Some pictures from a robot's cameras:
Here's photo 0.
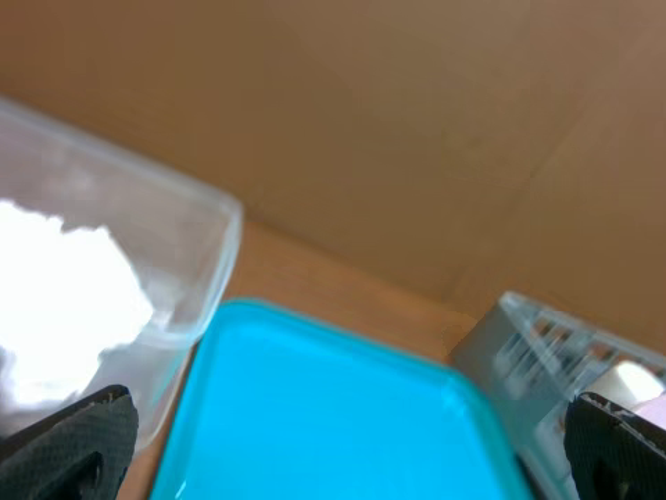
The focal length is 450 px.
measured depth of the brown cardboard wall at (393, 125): 57.1 cm
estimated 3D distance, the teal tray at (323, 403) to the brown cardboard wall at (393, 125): 35.4 cm
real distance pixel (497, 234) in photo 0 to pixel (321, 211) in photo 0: 25.8 cm
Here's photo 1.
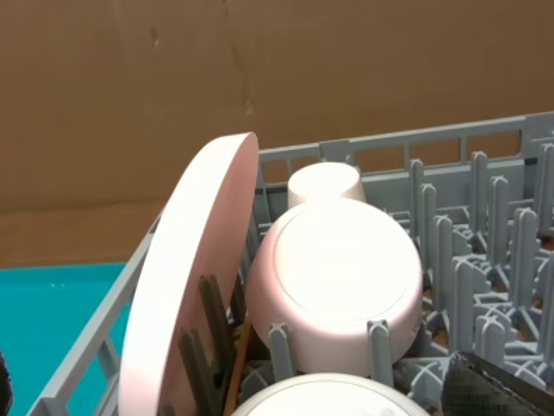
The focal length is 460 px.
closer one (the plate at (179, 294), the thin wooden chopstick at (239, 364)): the plate
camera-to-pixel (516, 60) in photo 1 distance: 53.8 cm
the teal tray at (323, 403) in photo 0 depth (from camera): 38.4 cm
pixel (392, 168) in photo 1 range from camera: 48.9 cm
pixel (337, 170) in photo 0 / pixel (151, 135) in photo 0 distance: 23.7 cm
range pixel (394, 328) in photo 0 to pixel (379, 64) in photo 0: 32.0 cm
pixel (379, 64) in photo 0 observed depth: 53.8 cm
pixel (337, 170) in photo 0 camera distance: 59.6 cm
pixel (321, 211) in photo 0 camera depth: 62.3 cm
